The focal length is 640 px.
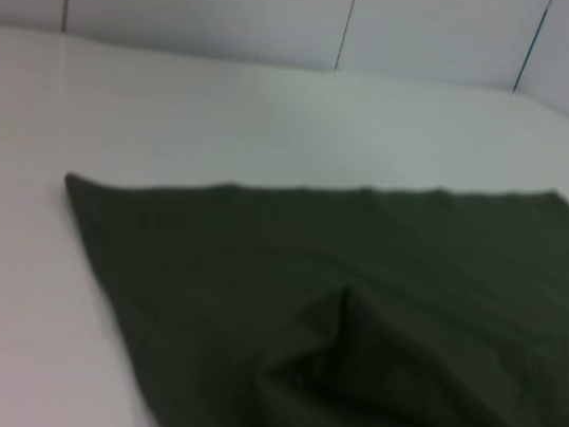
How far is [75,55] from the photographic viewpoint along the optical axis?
2.496 ft

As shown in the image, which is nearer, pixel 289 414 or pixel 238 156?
pixel 289 414

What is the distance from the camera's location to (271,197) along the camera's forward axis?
536 mm

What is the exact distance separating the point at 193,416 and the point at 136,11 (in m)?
0.65

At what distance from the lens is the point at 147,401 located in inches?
12.26

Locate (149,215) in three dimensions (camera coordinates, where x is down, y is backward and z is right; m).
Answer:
(0.001, -0.467, -0.097)

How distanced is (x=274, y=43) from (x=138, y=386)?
27.00 inches

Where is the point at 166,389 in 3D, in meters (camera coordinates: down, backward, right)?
(0.087, -0.319, -0.058)

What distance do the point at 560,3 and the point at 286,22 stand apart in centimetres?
48.5

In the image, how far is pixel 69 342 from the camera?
1.102 feet

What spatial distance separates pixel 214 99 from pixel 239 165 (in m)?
0.17

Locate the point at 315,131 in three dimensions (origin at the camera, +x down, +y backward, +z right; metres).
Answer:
(-0.091, -0.713, 0.034)

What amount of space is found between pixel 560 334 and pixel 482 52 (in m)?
0.74

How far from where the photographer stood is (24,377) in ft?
1.01

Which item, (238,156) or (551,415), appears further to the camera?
(238,156)

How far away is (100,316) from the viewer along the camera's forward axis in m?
0.36

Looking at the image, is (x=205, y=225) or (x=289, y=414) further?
(x=205, y=225)

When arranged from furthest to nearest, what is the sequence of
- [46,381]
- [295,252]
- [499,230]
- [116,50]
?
[116,50]
[499,230]
[295,252]
[46,381]

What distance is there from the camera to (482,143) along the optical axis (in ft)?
2.70

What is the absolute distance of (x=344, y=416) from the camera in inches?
12.84

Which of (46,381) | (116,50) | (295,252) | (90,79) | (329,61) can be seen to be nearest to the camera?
(46,381)

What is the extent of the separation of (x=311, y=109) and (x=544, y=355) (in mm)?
450

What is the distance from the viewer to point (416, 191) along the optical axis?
62.2 cm
